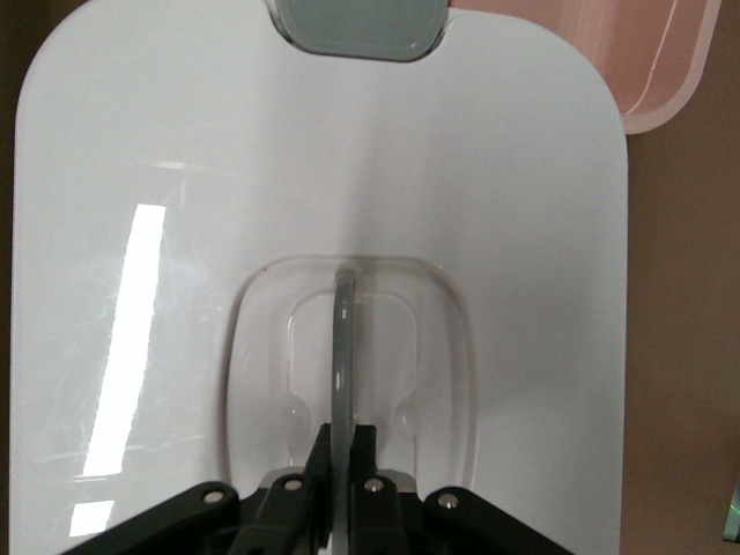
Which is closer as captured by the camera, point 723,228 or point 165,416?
point 165,416

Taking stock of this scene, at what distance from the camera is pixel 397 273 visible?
0.616 ft

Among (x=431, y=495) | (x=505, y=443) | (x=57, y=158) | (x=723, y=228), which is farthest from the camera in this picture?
(x=723, y=228)

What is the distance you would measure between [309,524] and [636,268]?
485 millimetres

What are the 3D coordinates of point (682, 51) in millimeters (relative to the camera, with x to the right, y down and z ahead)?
(233, -174, 335)

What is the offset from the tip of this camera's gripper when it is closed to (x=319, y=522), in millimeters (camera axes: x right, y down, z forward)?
(-4, 2, -45)

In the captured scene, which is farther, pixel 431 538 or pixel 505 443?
pixel 505 443

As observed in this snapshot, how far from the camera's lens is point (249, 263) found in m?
0.18

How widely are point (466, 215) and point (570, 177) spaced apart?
48 millimetres

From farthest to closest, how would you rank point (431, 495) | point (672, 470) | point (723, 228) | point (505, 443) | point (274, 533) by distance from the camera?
1. point (672, 470)
2. point (723, 228)
3. point (505, 443)
4. point (431, 495)
5. point (274, 533)

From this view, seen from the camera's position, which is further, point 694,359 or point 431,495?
point 694,359

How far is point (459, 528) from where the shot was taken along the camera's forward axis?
0.10 metres

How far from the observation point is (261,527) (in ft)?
0.30

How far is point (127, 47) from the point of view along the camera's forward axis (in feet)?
0.53

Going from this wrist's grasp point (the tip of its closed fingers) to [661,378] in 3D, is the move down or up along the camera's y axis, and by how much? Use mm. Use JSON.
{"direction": "down", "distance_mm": 46}

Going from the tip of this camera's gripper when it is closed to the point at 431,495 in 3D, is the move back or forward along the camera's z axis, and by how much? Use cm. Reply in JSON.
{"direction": "back", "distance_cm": 5.2}

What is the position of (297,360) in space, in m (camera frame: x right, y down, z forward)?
(-0.031, 0.032, 0.182)

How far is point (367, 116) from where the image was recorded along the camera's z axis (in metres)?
0.18

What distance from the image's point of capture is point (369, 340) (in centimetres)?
18.5

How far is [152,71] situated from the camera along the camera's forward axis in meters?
0.16

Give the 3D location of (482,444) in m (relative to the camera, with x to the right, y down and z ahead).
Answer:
(0.047, 0.069, 0.191)

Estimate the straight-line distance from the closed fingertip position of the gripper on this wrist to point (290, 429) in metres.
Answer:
0.03

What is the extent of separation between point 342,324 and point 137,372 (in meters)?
0.08

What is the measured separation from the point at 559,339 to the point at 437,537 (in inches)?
4.57

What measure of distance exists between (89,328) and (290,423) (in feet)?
0.28

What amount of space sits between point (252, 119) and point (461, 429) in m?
0.15

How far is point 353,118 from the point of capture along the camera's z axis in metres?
0.18
